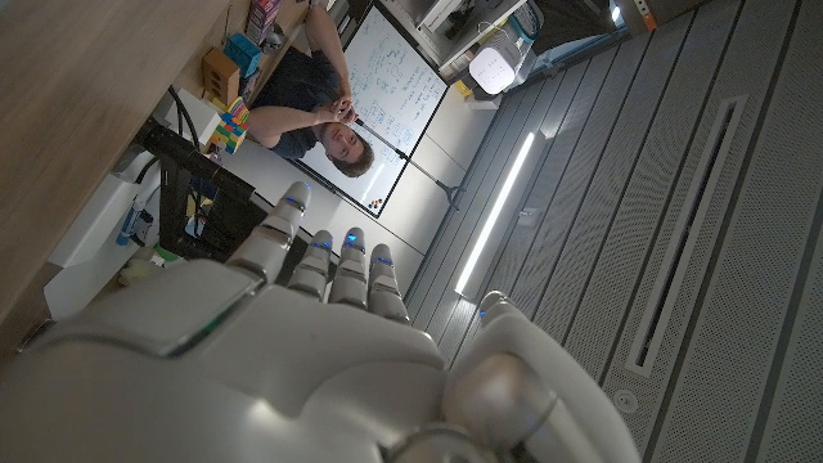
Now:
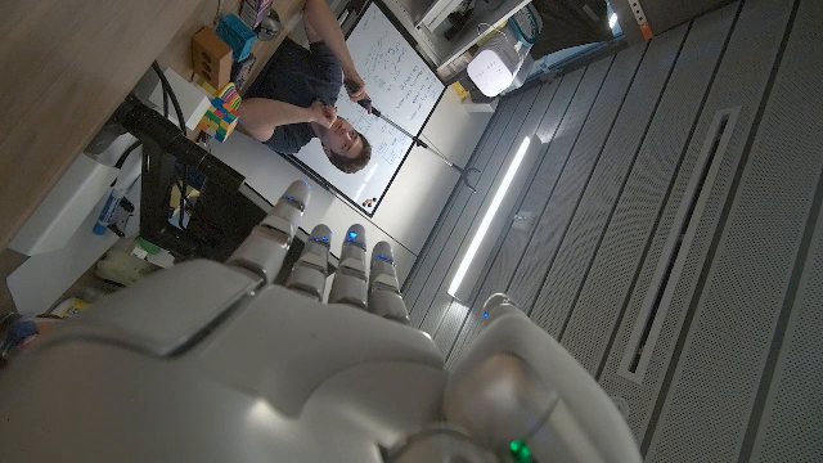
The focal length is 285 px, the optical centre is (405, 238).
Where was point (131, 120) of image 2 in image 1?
[151, 140]
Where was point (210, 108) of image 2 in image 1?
[220, 123]
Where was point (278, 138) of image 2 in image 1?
[284, 144]
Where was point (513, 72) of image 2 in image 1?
[515, 69]
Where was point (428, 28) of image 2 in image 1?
[429, 29]
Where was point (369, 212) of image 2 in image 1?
[376, 214]
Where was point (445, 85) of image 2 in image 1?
[447, 84]
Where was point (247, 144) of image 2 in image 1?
[256, 153]
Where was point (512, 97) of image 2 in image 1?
[516, 92]
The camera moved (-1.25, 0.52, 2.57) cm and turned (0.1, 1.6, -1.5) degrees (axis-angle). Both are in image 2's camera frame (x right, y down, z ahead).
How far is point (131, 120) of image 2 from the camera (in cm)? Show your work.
Same point in image 1: (151, 140)
Lens distortion: small, but non-square pixels can throw off triangulation
Depth by eye: about 41.6 cm
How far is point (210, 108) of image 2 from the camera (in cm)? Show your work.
Same point in image 1: (220, 123)
Lens distortion: small, but non-square pixels can throw off triangulation
Depth by eye: about 60.8 cm
